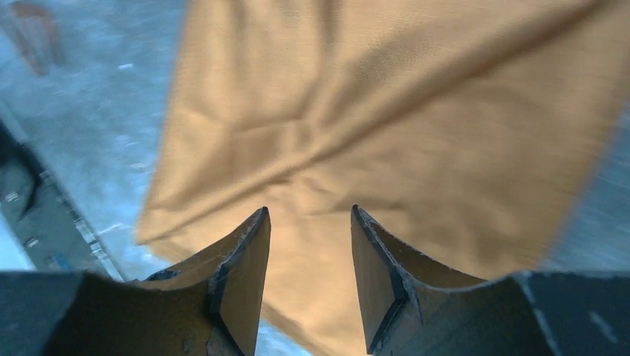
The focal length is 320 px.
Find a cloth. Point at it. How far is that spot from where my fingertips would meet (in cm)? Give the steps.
Where the fingertips would meet: at (310, 215), depth ≈ 15.0 cm
Cloth: at (425, 110), depth ≈ 16.3 cm
Ahead = object depth - fingertip depth = 16.3 - 15.0 = 1.3 cm
Right of the fingertips ≈ 5.8 cm
Down from the fingertips ≈ -5.1 cm
Distance = √(ahead² + right² + down²) = √(1.3² + 5.8² + (-5.1)²) = 7.8 cm
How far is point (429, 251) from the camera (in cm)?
17.1
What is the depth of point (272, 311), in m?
0.221
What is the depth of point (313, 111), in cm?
19.0
